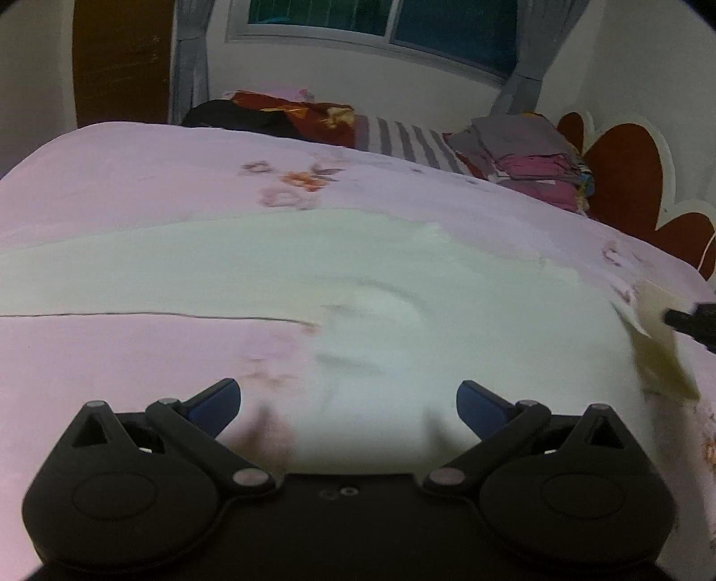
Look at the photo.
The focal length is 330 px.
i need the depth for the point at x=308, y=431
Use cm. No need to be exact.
17
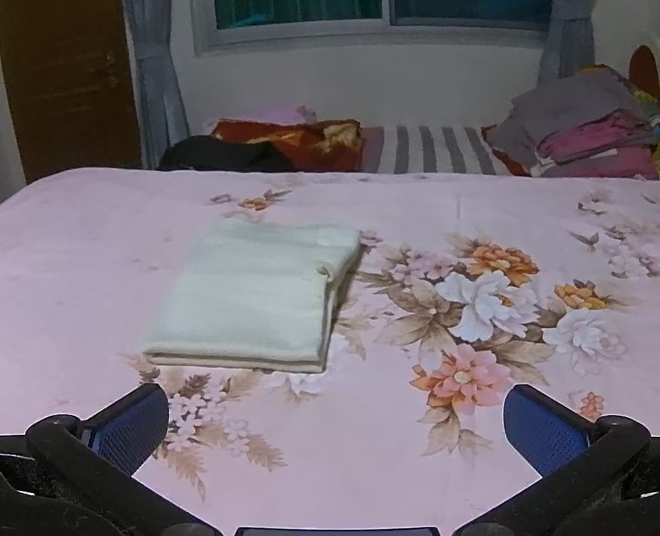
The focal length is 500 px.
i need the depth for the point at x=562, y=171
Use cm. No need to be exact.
140
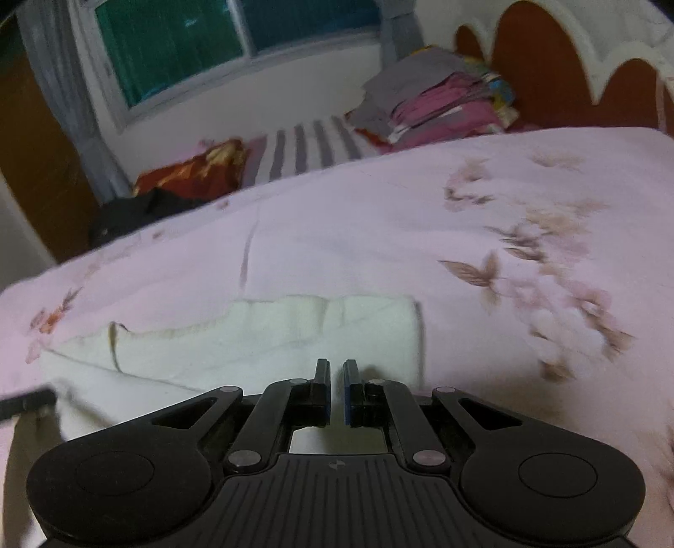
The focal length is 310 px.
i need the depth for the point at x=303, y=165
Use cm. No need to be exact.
103
